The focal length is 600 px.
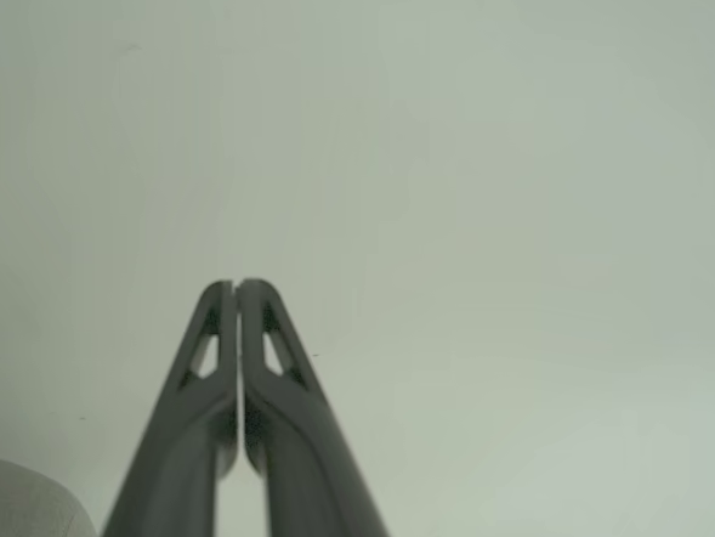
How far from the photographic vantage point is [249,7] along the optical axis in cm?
50.8

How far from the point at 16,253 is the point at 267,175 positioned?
319mm

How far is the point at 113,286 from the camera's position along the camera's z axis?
68.9cm

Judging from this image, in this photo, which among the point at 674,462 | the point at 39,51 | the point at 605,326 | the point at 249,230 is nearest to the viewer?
the point at 39,51

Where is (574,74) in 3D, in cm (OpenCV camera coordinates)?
(19.5, -17.9, 59.0)

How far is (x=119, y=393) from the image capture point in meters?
0.81

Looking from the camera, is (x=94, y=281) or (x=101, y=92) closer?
(x=101, y=92)

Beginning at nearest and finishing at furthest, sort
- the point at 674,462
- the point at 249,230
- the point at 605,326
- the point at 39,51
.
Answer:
1. the point at 39,51
2. the point at 249,230
3. the point at 605,326
4. the point at 674,462

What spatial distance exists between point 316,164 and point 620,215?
1.065 feet

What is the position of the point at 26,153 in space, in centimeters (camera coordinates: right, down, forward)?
(-34.6, -11.8, 56.7)

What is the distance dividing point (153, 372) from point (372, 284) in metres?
0.32

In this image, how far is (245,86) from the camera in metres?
0.55

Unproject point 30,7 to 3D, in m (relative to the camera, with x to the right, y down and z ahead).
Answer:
(-0.294, -0.237, 0.477)

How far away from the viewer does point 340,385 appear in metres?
0.83

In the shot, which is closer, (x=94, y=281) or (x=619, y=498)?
(x=94, y=281)

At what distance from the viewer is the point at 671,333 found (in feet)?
2.66

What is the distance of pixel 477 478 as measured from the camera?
3.172 ft

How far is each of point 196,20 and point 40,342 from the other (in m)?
0.48

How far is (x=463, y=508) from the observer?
101.6cm

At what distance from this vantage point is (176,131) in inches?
22.53

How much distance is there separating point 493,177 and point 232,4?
317 mm

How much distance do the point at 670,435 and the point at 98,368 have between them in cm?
77.6

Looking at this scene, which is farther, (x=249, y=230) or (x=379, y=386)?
(x=379, y=386)
